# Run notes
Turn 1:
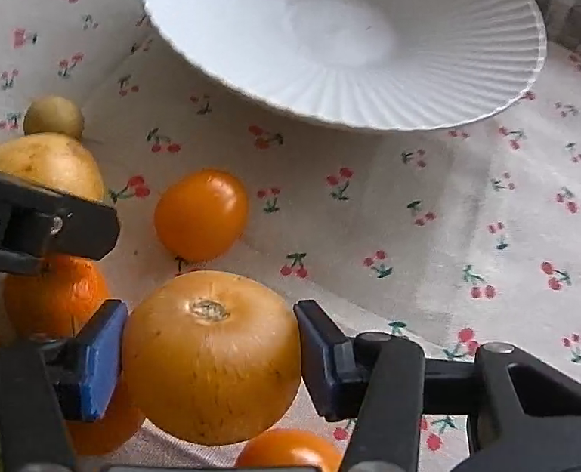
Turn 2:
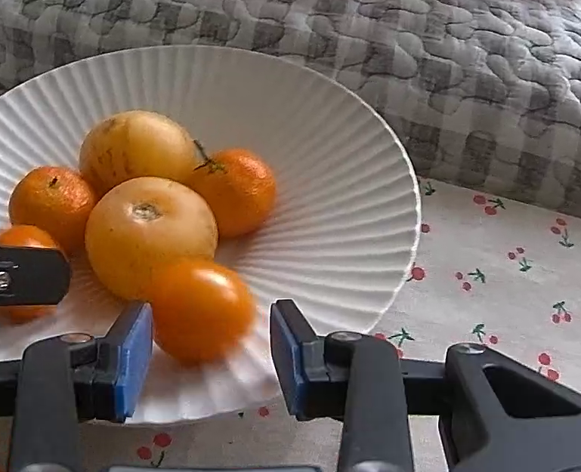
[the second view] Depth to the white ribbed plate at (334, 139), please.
roughly 256 mm
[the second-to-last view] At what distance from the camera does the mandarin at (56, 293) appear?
roughly 175 mm
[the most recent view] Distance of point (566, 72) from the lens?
roughly 274 mm
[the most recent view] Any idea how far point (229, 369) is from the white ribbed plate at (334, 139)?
roughly 125 mm
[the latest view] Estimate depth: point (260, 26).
roughly 289 mm
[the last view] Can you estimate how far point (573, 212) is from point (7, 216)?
roughly 284 mm
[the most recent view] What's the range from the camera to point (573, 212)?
roughly 278 mm
